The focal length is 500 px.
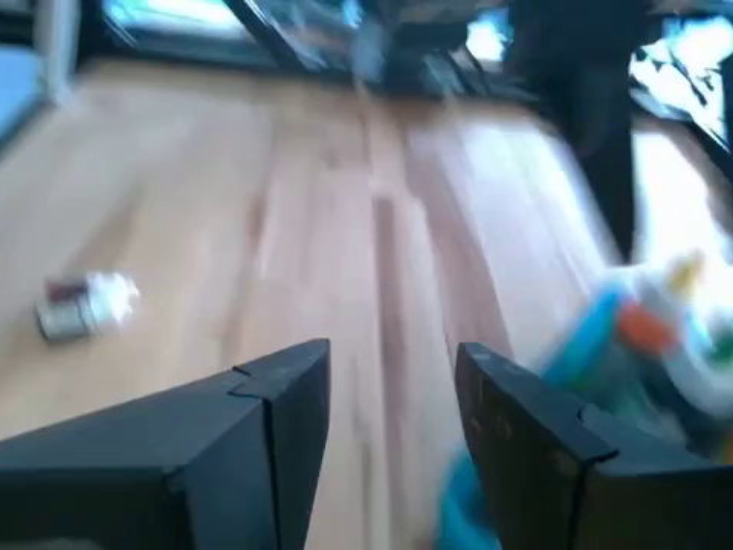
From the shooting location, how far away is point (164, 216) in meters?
0.374

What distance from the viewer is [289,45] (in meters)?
0.577

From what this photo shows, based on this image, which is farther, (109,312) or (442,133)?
(442,133)

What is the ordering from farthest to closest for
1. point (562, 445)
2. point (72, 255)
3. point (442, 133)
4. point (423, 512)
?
point (442, 133)
point (72, 255)
point (423, 512)
point (562, 445)

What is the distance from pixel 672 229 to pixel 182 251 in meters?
0.428

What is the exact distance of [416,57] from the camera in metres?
0.585

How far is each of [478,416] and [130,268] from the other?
301 mm

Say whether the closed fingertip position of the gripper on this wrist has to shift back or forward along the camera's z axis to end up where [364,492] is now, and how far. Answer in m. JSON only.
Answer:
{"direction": "forward", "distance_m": 0.138}

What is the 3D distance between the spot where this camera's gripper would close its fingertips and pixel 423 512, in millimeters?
169

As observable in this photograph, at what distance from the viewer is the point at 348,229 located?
0.395 metres

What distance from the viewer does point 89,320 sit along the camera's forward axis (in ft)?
0.944

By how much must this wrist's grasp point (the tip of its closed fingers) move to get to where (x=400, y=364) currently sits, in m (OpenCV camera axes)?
(0.014, 0.037, 0.199)

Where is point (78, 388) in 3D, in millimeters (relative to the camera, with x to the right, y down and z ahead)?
(-157, 62, 264)

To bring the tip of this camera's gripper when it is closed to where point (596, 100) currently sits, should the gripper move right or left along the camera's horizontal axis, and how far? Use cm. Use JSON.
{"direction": "right", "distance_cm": 6.0}

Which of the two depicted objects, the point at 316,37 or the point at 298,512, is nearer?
the point at 298,512

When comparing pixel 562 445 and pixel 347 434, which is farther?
pixel 347 434

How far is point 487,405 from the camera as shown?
0.087m

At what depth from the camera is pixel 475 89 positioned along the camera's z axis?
61.2cm

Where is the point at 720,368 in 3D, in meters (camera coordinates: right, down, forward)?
(0.147, 0.039, 0.209)

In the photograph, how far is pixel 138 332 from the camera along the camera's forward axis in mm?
295

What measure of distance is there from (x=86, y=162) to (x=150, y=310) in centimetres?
18.4

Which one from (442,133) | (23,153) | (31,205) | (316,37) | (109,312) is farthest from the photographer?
(316,37)

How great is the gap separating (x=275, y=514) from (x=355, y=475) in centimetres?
20.5

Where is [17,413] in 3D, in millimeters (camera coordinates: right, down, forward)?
(-180, 71, 248)

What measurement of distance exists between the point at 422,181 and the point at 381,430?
25.8 cm

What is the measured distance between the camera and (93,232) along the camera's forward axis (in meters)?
0.349

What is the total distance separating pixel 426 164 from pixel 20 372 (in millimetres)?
367
